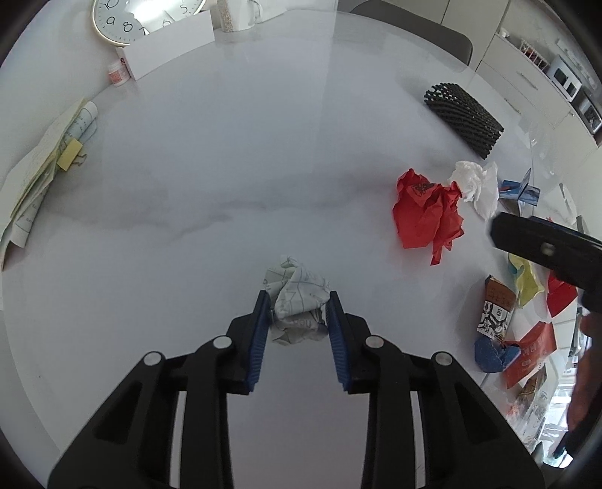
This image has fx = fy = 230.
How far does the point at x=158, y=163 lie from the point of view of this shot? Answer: ~20.2 cm
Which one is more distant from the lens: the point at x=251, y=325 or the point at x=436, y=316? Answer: the point at x=436, y=316
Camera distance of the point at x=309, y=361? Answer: ~14.8 cm
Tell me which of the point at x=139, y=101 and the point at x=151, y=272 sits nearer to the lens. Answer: the point at x=151, y=272
